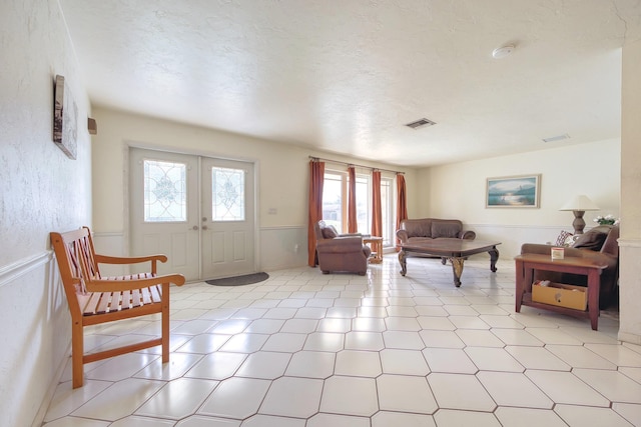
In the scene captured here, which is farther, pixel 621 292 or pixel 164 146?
pixel 164 146

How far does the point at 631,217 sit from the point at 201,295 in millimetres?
4061

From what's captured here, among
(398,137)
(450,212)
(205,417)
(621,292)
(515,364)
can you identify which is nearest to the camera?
(205,417)

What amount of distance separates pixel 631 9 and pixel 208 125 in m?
4.04

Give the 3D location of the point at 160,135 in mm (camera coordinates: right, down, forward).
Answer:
(-2123, -1038, 3473)

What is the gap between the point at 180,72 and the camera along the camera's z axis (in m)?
2.30

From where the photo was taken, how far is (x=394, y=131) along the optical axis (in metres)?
3.91

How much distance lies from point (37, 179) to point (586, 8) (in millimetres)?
3230

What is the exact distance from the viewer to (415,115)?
129 inches

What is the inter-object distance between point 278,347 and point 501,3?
264 cm

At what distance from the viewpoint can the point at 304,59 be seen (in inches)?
83.4

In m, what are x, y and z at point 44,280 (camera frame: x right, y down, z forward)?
(-1.47, 0.36, 1.39)

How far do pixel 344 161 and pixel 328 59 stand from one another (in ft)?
11.0

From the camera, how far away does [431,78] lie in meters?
2.40

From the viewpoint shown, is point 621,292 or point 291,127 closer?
point 621,292

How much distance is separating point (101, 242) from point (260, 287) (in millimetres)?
1969

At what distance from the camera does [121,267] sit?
3.23 metres

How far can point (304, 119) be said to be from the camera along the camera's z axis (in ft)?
11.2

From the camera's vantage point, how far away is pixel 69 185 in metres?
1.91

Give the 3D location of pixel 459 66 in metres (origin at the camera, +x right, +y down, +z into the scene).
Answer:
(1.17, -1.24, 2.20)

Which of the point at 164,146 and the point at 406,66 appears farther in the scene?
the point at 164,146

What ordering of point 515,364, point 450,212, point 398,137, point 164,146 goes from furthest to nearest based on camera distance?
point 450,212, point 398,137, point 164,146, point 515,364

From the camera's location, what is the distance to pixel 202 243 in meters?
3.89
